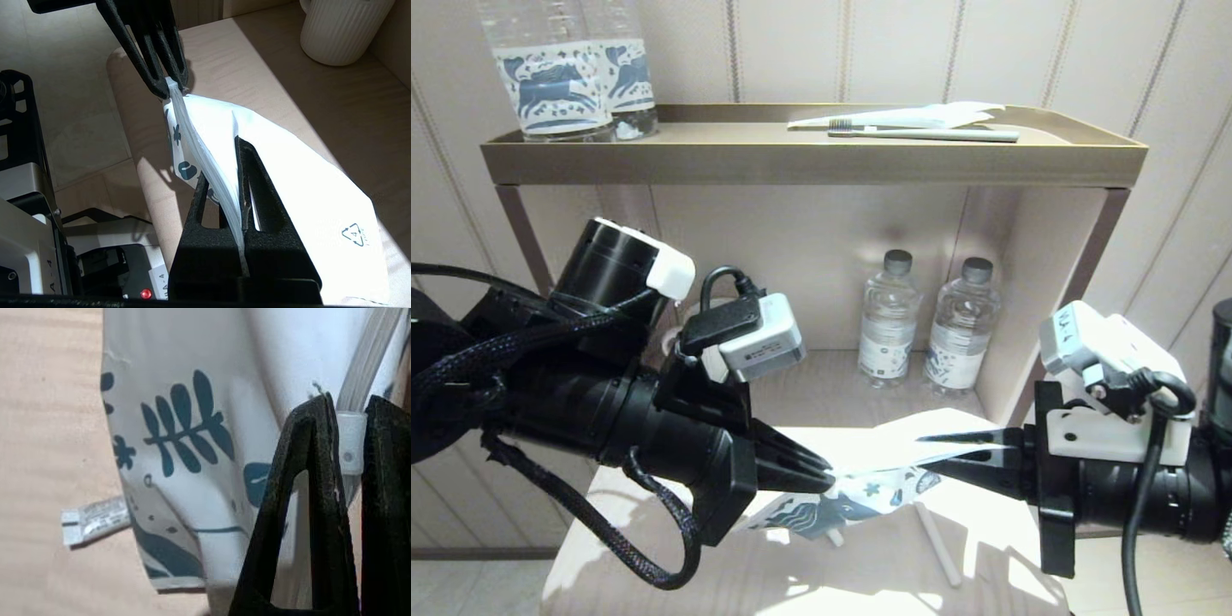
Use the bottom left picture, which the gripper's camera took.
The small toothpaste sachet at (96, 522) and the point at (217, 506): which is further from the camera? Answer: My answer is the small toothpaste sachet at (96, 522).
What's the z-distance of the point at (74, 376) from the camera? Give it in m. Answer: Around 0.277 m.
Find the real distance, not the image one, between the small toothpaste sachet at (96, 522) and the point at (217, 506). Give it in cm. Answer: Around 8.6 cm.
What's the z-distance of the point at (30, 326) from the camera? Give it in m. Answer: Around 0.283 m.
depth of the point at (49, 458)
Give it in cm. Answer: It's 26.8 cm away.
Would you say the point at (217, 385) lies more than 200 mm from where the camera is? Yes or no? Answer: no
